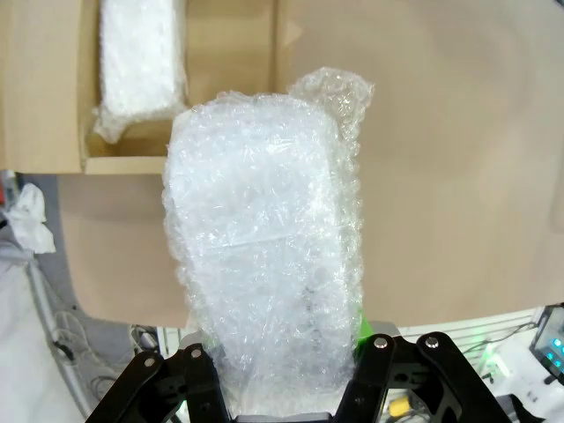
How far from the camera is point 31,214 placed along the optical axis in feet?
3.741

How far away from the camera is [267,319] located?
0.102 metres

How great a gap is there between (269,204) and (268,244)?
0.040 ft

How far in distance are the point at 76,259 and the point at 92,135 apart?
19.7 centimetres

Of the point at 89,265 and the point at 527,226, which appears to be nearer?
the point at 89,265

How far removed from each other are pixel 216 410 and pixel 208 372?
1.5 centimetres

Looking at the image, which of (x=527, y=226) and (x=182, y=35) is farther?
(x=527, y=226)

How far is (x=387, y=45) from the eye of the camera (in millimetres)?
324

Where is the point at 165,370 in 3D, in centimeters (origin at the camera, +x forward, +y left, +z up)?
(10.0, 4.3, -5.5)

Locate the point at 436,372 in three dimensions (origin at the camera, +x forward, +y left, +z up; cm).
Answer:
(8.6, -4.8, -5.0)

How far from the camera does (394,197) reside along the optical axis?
1.273 ft

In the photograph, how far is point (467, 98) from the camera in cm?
35.5

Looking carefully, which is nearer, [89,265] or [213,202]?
[213,202]

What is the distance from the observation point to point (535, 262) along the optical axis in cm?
47.0

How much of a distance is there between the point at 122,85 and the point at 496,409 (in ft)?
1.092

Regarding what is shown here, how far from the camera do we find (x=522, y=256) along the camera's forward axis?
0.458 metres

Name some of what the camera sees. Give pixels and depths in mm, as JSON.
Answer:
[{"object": "box", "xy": [232, 53], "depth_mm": 309}]

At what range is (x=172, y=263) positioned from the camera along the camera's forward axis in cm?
38.1
